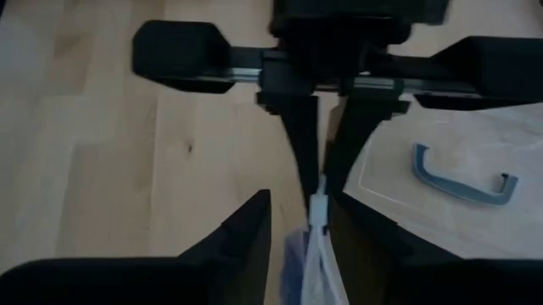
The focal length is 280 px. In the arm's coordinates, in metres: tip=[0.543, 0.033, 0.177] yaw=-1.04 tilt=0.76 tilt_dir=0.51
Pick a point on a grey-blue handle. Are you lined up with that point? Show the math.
Grey-blue handle: pixel (451, 186)
Where the gripper would land if lowered vertically: (282, 242)
Offset right in the image ≈ 0.175 m
Offset up in the image ≈ 0.056 m
Image right, in the arm's axes = (cos(yaw), sin(yaw)) = (cos(-1.04), sin(-1.04)) = (0.506, -0.862)
Image up, in the arm's axes = (-sin(yaw), cos(yaw)) = (0.862, 0.506)
Move = offset right × image right + offset up × image up = 0.175 × (0.506, -0.862) + 0.056 × (0.862, 0.506) = (0.137, -0.123) m
Target = tip + move = (0.543, 0.033) + (0.137, -0.123) = (0.680, -0.090) m
Length of the move = √(0.137² + (-0.123)²) = 0.184 m
Lined up (within 0.02 m)? 0.184 ≥ 0.02, so no
